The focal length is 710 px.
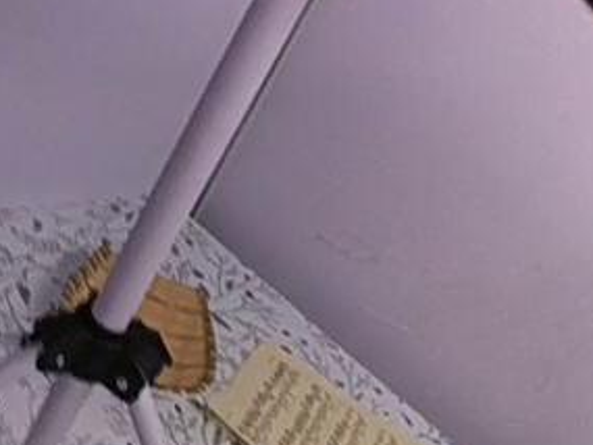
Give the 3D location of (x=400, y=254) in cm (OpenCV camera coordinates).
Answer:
(14.1, 4.4, 95.6)

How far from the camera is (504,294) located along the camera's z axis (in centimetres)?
89.4

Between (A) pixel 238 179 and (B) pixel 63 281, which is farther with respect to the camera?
(A) pixel 238 179

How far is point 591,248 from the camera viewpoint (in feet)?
2.75

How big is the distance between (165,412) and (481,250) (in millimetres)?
466

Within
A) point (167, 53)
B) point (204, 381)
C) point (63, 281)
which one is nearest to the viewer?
point (204, 381)

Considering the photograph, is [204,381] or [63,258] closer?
[204,381]

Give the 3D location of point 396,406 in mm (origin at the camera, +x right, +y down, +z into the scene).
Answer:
(130, 235, 885)

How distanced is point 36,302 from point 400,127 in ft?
1.70

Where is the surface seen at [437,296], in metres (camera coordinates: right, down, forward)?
(0.190, 0.099, 0.937)

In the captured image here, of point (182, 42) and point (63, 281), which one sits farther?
point (182, 42)

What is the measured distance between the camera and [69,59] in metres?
0.71

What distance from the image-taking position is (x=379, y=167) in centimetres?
95.5

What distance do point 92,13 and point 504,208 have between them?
0.55 m

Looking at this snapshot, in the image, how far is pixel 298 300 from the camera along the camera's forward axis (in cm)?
103.5

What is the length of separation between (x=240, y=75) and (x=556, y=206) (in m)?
0.68

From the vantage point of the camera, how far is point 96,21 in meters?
0.70

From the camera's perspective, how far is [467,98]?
89.0cm

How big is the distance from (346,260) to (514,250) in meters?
0.24

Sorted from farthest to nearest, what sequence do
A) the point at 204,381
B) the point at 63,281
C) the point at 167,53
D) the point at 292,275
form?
the point at 292,275 → the point at 167,53 → the point at 63,281 → the point at 204,381

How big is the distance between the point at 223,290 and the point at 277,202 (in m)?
0.19

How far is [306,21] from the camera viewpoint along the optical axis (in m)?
0.98

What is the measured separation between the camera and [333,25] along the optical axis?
3.155 ft
